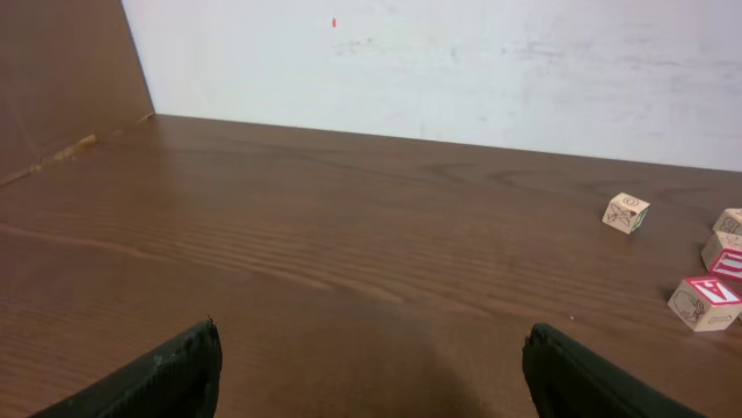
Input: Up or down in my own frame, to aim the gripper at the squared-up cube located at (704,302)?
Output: down
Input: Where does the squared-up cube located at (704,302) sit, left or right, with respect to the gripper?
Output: right
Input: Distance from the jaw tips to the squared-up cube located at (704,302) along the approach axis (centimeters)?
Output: 15.4 cm
